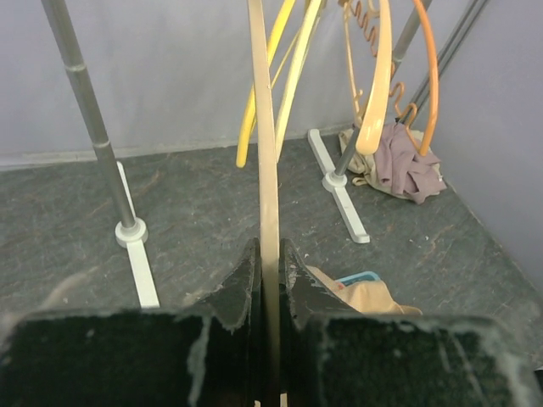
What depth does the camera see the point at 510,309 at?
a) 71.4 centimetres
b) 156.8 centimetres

a) 71.4 centimetres

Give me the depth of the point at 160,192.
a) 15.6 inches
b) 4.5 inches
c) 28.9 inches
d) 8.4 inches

c) 28.9 inches

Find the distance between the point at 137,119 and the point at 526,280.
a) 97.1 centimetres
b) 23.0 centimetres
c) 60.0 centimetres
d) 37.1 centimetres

a) 97.1 centimetres

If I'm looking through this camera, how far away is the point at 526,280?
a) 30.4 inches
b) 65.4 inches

a) 30.4 inches

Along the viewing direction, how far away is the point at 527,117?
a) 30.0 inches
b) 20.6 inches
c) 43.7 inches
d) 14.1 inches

a) 30.0 inches

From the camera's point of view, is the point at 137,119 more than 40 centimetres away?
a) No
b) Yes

b) Yes

